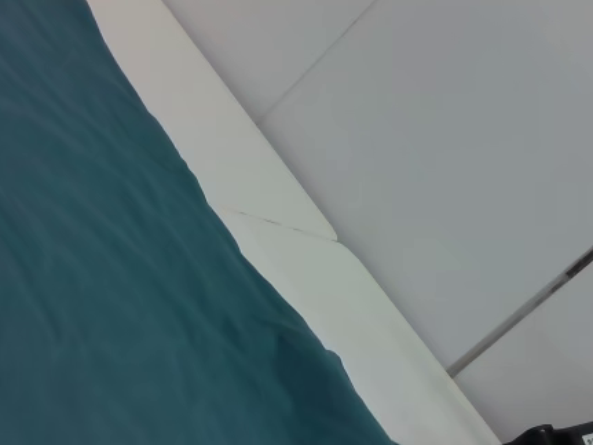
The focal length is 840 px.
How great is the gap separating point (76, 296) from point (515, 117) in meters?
0.56

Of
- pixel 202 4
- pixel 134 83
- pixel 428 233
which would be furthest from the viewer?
pixel 202 4

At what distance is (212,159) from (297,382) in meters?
0.30

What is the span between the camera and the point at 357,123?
94.7cm

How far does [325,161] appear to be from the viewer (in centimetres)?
96.3

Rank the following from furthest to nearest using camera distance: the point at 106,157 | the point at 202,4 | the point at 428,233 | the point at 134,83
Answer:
the point at 202,4 → the point at 428,233 → the point at 134,83 → the point at 106,157

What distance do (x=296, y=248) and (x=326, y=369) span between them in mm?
240

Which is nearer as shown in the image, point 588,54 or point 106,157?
point 106,157

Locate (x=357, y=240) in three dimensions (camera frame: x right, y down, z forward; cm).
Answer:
(6.8, 2.0, 93.3)

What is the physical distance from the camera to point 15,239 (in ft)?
1.42

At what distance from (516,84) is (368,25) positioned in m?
0.19

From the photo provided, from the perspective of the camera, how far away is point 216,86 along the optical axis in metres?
0.98

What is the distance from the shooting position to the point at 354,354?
2.271 ft

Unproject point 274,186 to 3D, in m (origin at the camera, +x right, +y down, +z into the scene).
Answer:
(-0.023, -0.037, 0.877)

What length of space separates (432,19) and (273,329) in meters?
0.47

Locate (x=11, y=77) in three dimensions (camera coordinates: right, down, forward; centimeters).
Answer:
(-18.6, -9.4, 56.8)

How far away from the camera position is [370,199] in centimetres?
93.1

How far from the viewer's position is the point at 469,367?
33.84 inches

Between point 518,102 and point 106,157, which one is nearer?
point 106,157

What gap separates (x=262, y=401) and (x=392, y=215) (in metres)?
0.45

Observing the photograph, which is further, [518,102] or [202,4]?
[202,4]

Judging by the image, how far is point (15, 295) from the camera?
39.6 centimetres

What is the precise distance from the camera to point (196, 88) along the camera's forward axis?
90.7 cm
